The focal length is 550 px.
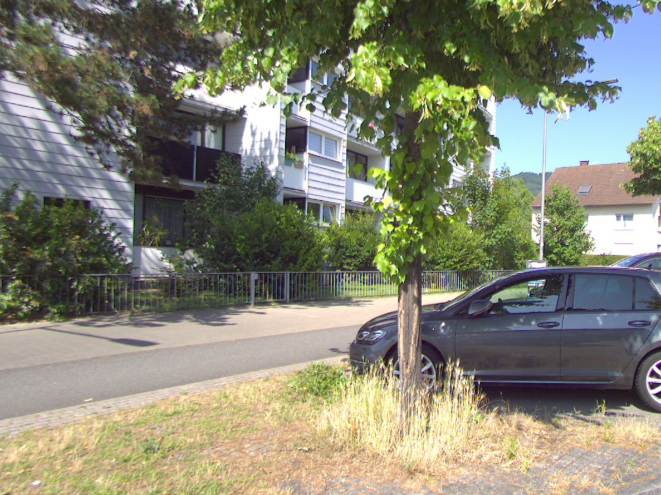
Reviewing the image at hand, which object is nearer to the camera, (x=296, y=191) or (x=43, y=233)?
(x=43, y=233)

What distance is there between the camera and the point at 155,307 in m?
12.8

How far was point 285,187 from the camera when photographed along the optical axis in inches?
797

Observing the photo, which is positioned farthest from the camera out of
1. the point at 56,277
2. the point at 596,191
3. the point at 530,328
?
the point at 596,191

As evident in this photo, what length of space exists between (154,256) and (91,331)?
888 centimetres

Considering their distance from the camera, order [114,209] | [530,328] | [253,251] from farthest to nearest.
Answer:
[114,209], [253,251], [530,328]

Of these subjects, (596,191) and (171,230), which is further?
(596,191)

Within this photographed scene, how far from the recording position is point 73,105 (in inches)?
336

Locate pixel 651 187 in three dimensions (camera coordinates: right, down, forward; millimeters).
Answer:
(7670, -1388, 12502)

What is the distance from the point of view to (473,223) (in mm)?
24233

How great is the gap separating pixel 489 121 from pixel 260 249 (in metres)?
11.5

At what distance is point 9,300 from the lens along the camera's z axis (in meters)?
9.97

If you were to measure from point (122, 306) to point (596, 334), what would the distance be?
10286 mm

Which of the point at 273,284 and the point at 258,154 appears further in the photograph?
the point at 258,154

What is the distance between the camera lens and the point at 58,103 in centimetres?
854

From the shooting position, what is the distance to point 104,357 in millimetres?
7529

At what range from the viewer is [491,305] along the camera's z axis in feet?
18.8

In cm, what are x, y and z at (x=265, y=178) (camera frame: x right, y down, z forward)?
(-192, -204, 1724)

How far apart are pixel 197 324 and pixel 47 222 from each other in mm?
3654

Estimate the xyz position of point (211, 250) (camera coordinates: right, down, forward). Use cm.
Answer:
(-308, 9, 1504)

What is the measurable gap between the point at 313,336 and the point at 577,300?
4.95m

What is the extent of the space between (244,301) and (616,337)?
975 centimetres

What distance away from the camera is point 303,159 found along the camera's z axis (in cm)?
2078
